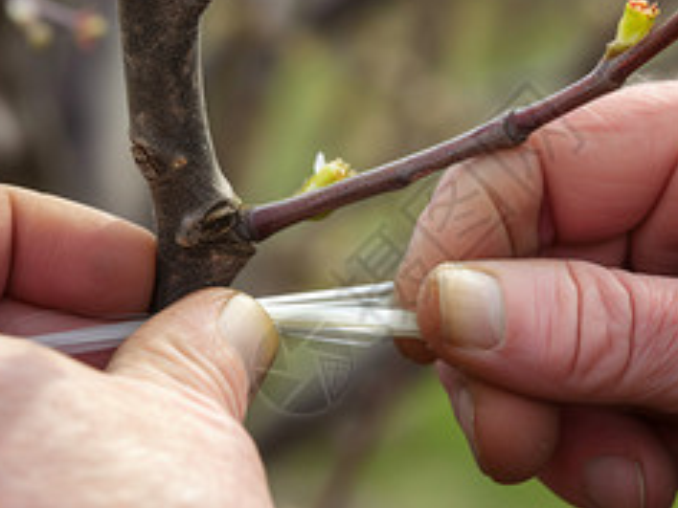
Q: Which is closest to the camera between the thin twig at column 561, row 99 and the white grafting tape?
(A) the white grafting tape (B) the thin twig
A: B
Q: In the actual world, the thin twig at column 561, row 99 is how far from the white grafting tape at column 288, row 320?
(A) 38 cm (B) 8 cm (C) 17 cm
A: B
